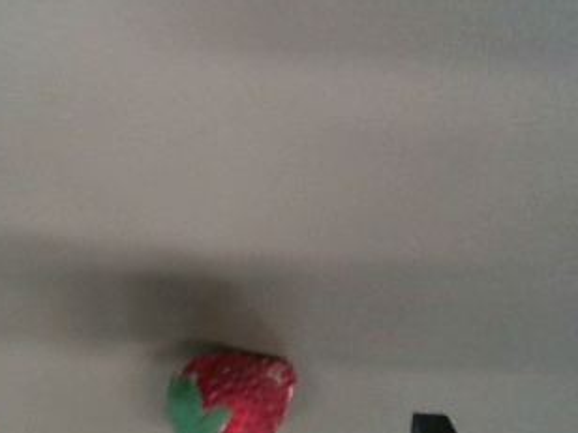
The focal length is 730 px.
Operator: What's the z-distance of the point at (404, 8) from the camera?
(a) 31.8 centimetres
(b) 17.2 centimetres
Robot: (b) 17.2 centimetres
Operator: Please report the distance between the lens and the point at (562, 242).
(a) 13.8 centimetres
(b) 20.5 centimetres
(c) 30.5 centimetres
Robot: (b) 20.5 centimetres
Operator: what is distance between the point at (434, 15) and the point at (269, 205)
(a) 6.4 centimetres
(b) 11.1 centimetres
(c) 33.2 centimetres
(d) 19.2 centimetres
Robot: (a) 6.4 centimetres
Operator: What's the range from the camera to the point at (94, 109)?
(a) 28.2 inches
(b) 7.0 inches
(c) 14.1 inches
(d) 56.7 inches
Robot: (b) 7.0 inches
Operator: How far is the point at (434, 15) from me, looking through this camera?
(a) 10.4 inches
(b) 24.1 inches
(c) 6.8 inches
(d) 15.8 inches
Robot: (c) 6.8 inches
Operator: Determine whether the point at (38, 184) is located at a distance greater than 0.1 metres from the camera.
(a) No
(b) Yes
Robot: (b) Yes
